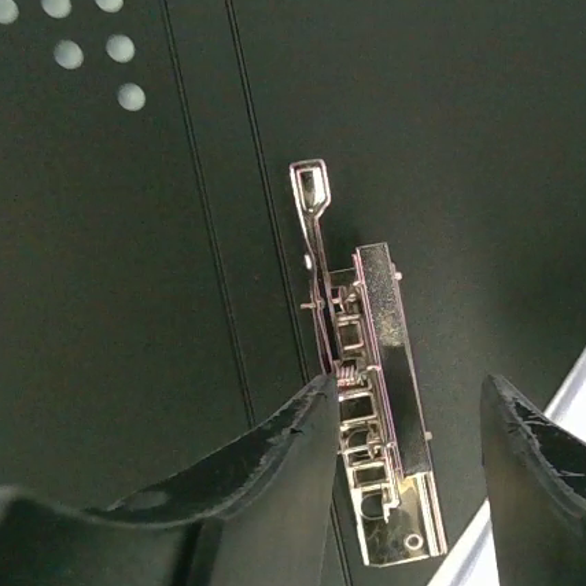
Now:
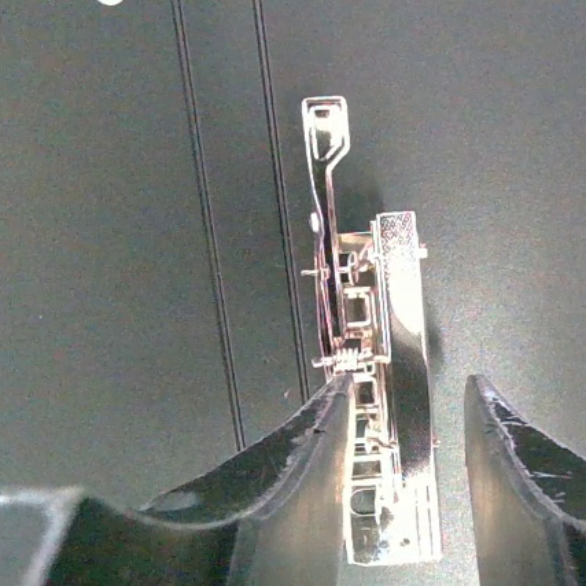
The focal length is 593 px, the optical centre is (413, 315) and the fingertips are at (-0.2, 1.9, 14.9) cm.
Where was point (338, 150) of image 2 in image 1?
[322, 202]
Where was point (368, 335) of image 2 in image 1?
[362, 355]
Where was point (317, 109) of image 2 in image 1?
[302, 171]
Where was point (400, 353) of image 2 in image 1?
[389, 367]
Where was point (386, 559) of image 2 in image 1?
[398, 559]
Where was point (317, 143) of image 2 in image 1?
[304, 198]
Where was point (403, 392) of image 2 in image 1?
[396, 403]
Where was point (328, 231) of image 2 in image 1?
[320, 269]
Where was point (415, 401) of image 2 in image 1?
[406, 405]
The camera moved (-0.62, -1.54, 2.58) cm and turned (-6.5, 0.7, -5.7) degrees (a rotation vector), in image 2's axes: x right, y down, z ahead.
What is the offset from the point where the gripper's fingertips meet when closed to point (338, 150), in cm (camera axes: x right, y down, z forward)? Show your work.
Match in image 1: (322, 202)
Lens distortion: small
Without the rotation = (322, 202) rotated by (6.5, -0.7, 5.7) degrees = (327, 121)
Parallax in y = 121 − 150 = -29 px
Pixels from centre = 121 − 315 = -194 px
Depth = (focal length × move down − pixels from centre × move ahead) / parallax = (593 × (-1.54) − (-194) × 2.58) / (-29) = (-913.22 − (-500.52)) / (-29) = -412.7 / (-29) = 14.2 cm
Right of the camera = (x − centre x) × depth / focal length = (338 − 413) × 14.2 / 593 = -1.8 cm
Down from the camera = (y − centre y) × depth / focal length = (150 − 315) × 14.2 / 593 = -4.0 cm
Offset = (right, down, depth) − fingertips = (-1.8, -4.0, 14.2) − (-0.2, 1.9, 14.9) = (-1.6, -5.9, -0.7) cm
Between the fingers? no
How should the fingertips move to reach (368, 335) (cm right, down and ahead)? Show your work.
Match in image 1: (362, 355)
Lens distortion: small
Without the rotation = (362, 355) rotated by (6.5, -0.7, 5.7) degrees = (354, 282)
Parallax in y = 282 − 335 = -53 px
Pixels from centre = 282 − 315 = -33 px
Depth = (focal length × move down − pixels from centre × move ahead) / parallax = (593 × (-1.54) − (-33) × 2.58) / (-53) = (-913.22 − (-85.14)) / (-53) = -828.08 / (-53) = 15.6 cm
Right of the camera = (x − centre x) × depth / focal length = (368 − 413) × 15.6 / 593 = -1.2 cm
Down from the camera = (y − centre y) × depth / focal length = (335 − 315) × 15.6 / 593 = 0.5 cm
Offset = (right, down, depth) − fingertips = (-1.2, 0.5, 15.6) − (-0.2, 1.9, 14.9) = (-1.0, -1.4, 0.7) cm
Between the fingers? maybe
